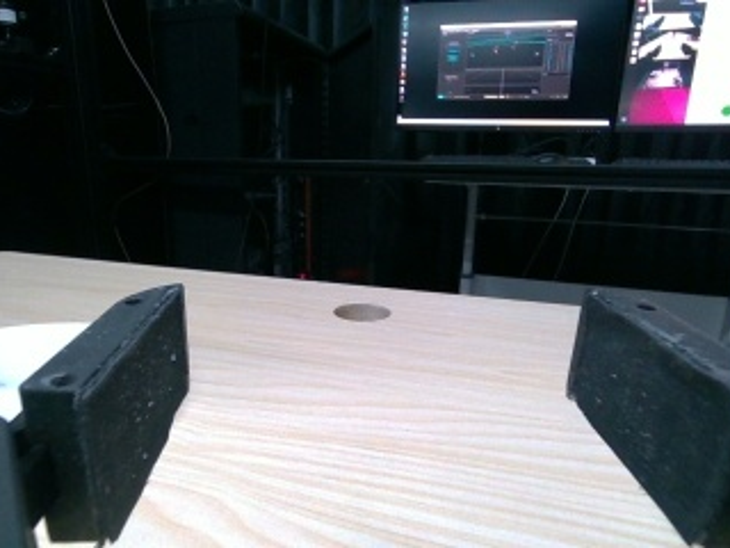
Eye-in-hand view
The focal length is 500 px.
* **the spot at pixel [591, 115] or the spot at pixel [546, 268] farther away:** spot at pixel [546, 268]
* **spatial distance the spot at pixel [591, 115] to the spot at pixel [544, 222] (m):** 0.800
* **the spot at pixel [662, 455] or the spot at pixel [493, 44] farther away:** spot at pixel [493, 44]
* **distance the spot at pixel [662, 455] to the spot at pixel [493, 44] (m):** 0.956
